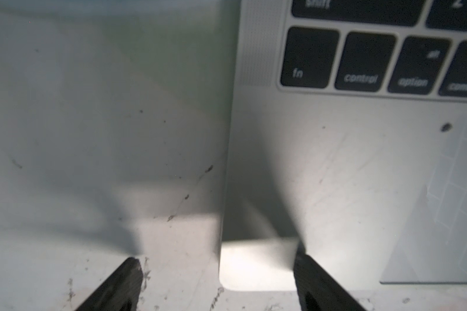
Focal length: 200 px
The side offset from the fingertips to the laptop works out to 6.0 centimeters to the right.
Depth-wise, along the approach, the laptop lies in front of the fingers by 0.5 centimeters.
